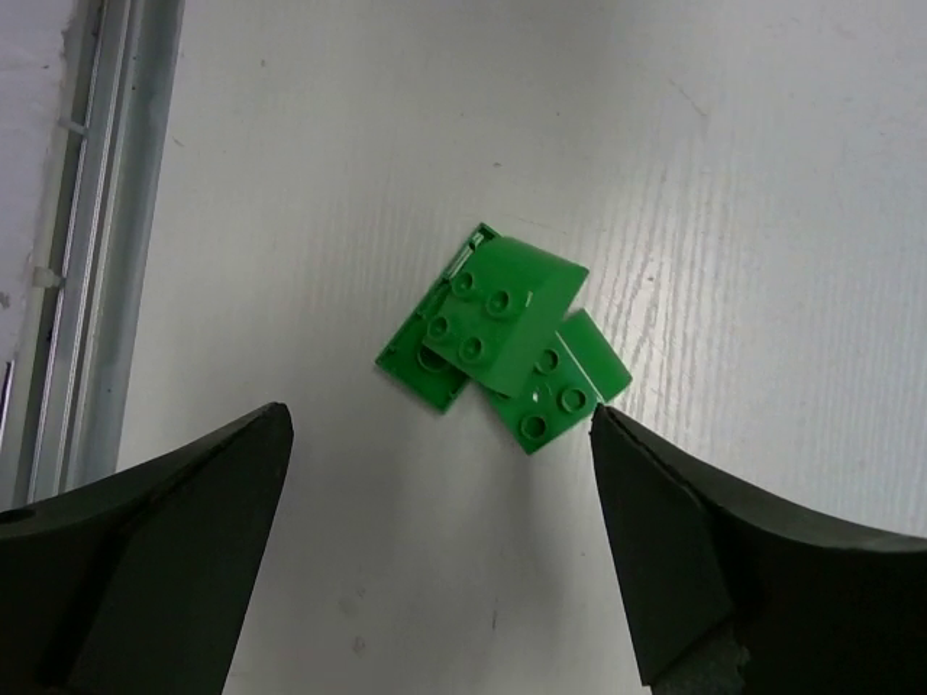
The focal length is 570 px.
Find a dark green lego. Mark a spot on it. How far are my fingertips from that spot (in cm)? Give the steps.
Where the fingertips would meet: pixel (439, 419), depth ≈ 14.9 cm
Dark green lego: pixel (577, 372), depth ≈ 19.2 cm
Forward = object depth - fingertip depth = 19.2 - 14.9 = 4.3 cm
Right of the fingertips ≈ 4.5 cm
Down from the fingertips ≈ -1.1 cm
Total distance = sqrt(forward^2 + right^2 + down^2) = sqrt(4.3^2 + 4.5^2 + (-1.1)^2) = 6.3 cm
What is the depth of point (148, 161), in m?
0.226
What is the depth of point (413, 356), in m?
0.206
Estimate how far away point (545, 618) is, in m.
0.208
